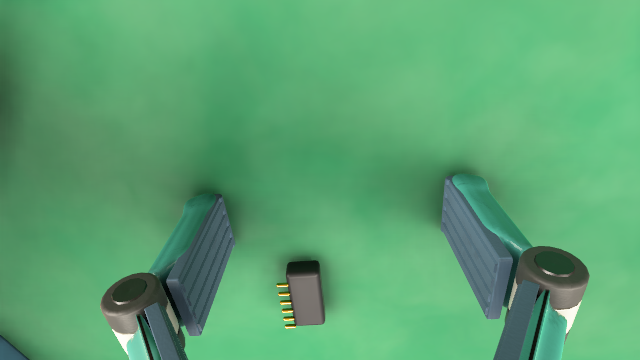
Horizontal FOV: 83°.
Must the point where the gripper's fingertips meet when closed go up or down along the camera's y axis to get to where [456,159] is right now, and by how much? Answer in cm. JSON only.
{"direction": "up", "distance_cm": 2.2}

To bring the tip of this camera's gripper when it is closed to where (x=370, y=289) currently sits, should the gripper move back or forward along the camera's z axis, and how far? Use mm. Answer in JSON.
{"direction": "forward", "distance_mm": 26}

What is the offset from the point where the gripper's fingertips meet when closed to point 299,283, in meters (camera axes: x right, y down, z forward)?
(-0.014, 0.027, 0.012)

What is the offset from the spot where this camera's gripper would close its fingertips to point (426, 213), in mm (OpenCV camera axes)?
(36, -2, 5)

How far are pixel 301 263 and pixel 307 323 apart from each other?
0.099 feet

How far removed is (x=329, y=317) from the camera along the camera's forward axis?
0.171 meters

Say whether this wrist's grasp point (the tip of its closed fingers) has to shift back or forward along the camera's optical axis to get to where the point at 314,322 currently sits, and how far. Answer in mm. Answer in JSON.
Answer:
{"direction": "forward", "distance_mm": 24}

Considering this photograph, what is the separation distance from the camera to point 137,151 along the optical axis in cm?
12.8

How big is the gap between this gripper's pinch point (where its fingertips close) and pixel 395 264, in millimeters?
39

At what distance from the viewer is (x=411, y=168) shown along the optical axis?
131mm

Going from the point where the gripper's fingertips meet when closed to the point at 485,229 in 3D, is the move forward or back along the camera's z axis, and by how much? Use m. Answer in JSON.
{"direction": "back", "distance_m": 0.031}

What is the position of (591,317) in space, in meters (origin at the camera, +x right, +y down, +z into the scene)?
(0.127, 0.064, 0.170)

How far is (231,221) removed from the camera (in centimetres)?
14.3

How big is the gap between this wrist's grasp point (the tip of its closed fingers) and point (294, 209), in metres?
0.016

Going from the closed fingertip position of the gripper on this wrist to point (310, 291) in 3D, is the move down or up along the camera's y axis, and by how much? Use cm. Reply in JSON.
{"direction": "down", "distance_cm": 3.1}

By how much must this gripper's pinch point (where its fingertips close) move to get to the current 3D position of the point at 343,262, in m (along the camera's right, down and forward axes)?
(0.005, 0.020, 0.018)

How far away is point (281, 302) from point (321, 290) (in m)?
0.017

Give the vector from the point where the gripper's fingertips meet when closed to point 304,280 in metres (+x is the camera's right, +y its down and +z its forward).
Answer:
(-0.012, 0.026, 0.011)

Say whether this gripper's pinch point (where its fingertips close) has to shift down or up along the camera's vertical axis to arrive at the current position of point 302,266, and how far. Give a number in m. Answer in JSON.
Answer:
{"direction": "down", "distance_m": 0.021}
